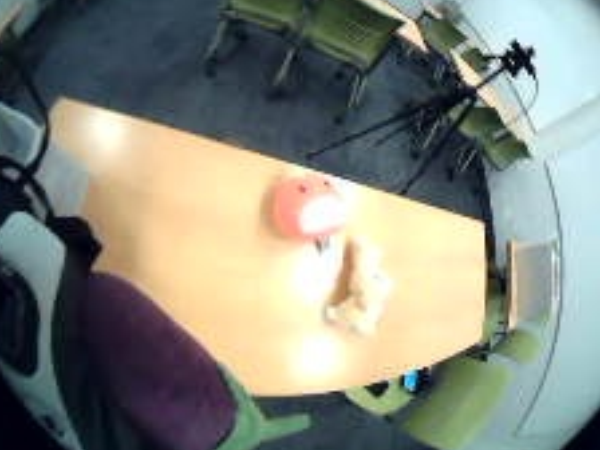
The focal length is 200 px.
I want to know how far the point at (175, 121) is from the camera. Answer in inches.
Approximately 40.0in.

What depth does the camera see the point at (312, 156) at? Answer in inches.
Maybe 49.0in.

Looking at this photo, what's the depth of the point at (295, 325)? Answer in inches.
Approximately 14.1in.

Say whether the point at (405, 253) is located less than 9in from the camera that shot this. Answer yes or no.
No

Depth of the point at (253, 354) from the viewer? Answer in inches.
12.9in or so.

Straight-line distance, the point at (354, 28) to the point at (312, 156)? Answer in inches.
31.7in or so.

Find the real distance, not the image one, between the point at (411, 330) and the point at (405, 253). Answer in inches.
Somewhere around 7.9in.

